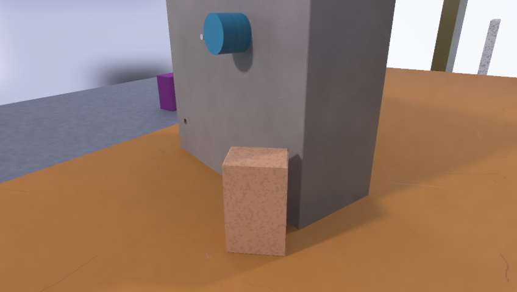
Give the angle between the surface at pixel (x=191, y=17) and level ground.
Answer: 90 degrees
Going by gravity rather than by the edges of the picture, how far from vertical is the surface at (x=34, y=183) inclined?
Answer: 90 degrees
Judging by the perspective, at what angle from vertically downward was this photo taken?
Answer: 68 degrees
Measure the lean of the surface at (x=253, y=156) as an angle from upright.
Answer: 90 degrees
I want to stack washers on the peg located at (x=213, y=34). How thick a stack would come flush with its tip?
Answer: 2.0 centimetres
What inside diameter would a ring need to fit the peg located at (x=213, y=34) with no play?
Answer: 2.4 centimetres
